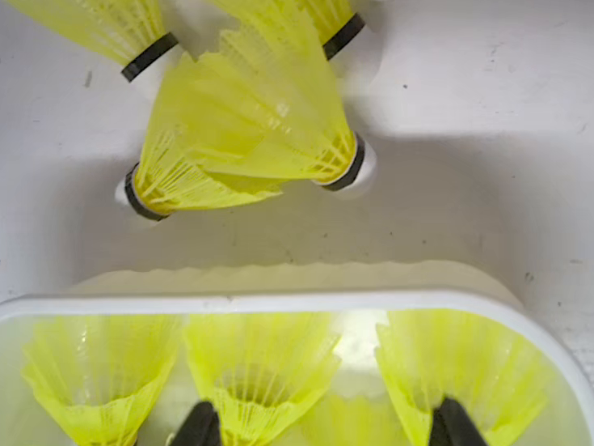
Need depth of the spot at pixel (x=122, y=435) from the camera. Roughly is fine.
approximately 25 cm
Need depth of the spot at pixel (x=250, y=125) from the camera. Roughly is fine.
approximately 20 cm
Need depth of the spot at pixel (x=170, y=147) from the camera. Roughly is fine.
approximately 21 cm
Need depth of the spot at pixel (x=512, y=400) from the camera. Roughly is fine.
approximately 20 cm
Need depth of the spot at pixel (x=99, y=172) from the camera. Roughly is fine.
approximately 27 cm
